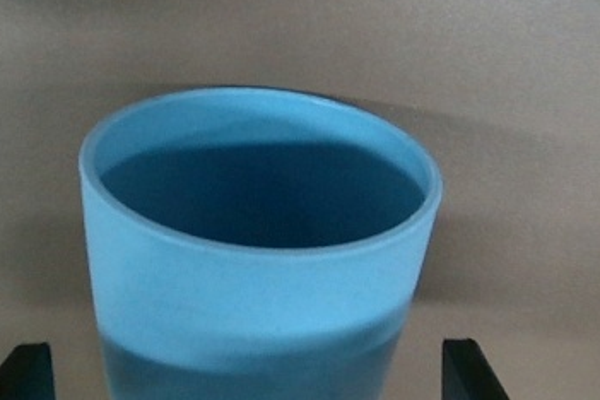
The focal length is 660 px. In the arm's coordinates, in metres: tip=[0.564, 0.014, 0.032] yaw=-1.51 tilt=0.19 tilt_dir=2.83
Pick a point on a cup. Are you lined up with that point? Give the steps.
Cup: pixel (260, 216)
Where the gripper would land: (249, 356)
Error right in the image ≈ 0.000 m
Error up in the image ≈ 0.023 m
Image right, in the arm's axes = (cos(yaw), sin(yaw)) = (cos(-1.51), sin(-1.51)) = (0.061, -0.998)
Image up, in the arm's axes = (-sin(yaw), cos(yaw)) = (0.998, 0.061)
Move = error right × image right + error up × image up = 0.000 × (0.061, -0.998) + 0.023 × (0.998, 0.061) = (0.023, 0.001) m
Target = tip + move = (0.564, 0.014) + (0.023, 0.001) = (0.587, 0.015) m
Length of the move = √(0.023² + 0.001²) = 0.023 m
Lined up (within 0.02 m)? 0.023 ≥ 0.02, so no
